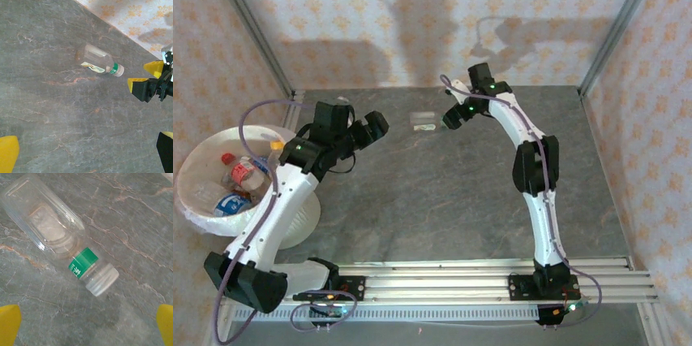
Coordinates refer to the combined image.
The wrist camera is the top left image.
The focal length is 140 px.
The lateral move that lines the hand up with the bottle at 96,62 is 0.026 m to the right.
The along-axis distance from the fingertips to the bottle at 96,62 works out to 0.338 m.
